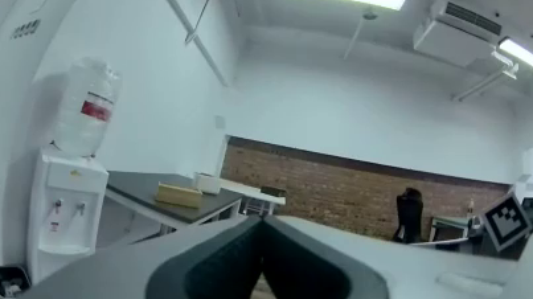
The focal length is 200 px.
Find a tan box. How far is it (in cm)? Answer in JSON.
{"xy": [177, 196], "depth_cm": 92.8}
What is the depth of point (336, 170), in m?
2.73
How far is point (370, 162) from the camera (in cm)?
258.2
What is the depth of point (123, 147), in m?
1.25
